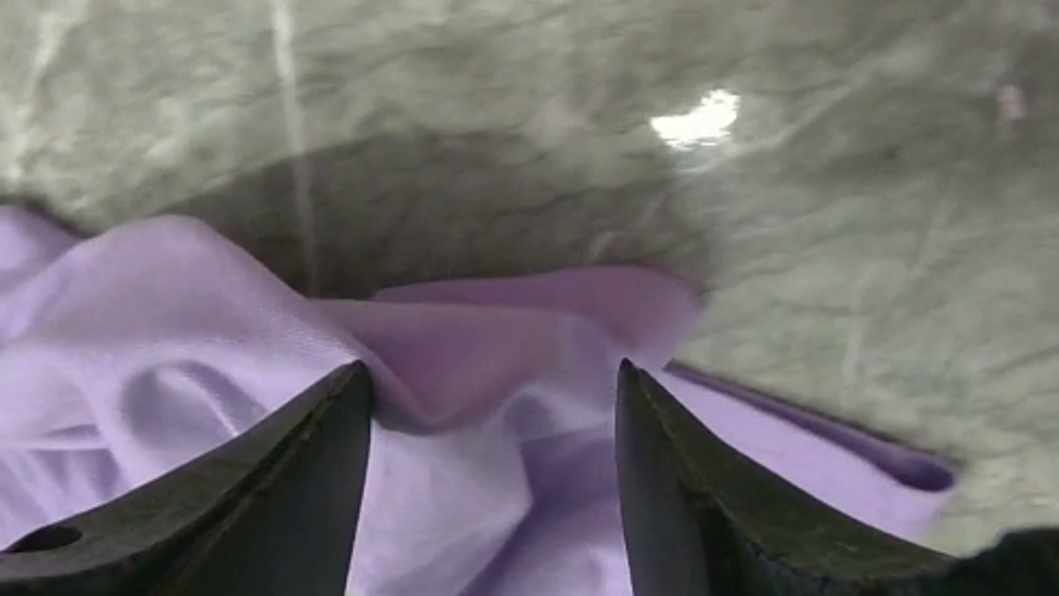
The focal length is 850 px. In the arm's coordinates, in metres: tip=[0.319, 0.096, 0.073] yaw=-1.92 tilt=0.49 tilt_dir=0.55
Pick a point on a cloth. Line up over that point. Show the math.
Cloth: pixel (14, 369)
Spot straight below the gripper: (600, 223)
Offset right in the picture ≈ -0.146 m
Offset up in the picture ≈ -0.048 m
Picture right, in the arm's axes = (cos(yaw), sin(yaw)) = (cos(-1.92), sin(-1.92)) = (-0.342, -0.940)
Picture up, in the arm's axes = (-sin(yaw), cos(yaw)) = (0.940, -0.342)
Move = offset right · picture right + offset up · picture up = -0.146 · (-0.342, -0.940) + (-0.048) · (0.940, -0.342) = (0.005, 0.154) m
Target = tip + move = (0.319, 0.096) + (0.005, 0.154) = (0.324, 0.250) m
Length of the move = √(0.005² + 0.154²) = 0.154 m
Lined up before the move (within 0.02 m)? 0.154 ≥ 0.02, so no
